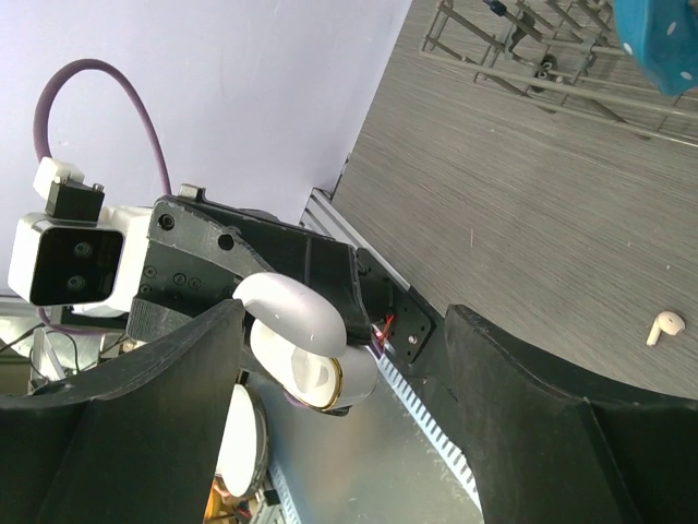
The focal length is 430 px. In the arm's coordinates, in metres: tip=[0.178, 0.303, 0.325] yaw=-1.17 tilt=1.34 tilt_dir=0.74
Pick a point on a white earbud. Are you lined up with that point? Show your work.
White earbud: pixel (668, 322)
Where the gripper would land if lowered straight down: (342, 313)
Offset right in the image ≈ 0.000 m
Offset up in the image ≈ 0.024 m, after correcting for the viewing angle (in raw pixels, the point is below the landing spot)
Image right, in the arm's axes = (cos(yaw), sin(yaw)) = (cos(-1.17), sin(-1.17)) = (0.390, -0.921)
Image up, in the arm's axes = (-sin(yaw), cos(yaw)) = (0.921, 0.390)
Move = offset right × image right + offset up × image up = 0.000 × (0.390, -0.921) + 0.024 × (0.921, 0.390) = (0.022, 0.009) m
Goal = tip + move = (0.178, 0.303) + (0.022, 0.009) = (0.200, 0.312) m
Length of the move = √(0.022² + 0.009²) = 0.024 m
Lined up (within 0.02 m)? 0.024 ≥ 0.02, so no
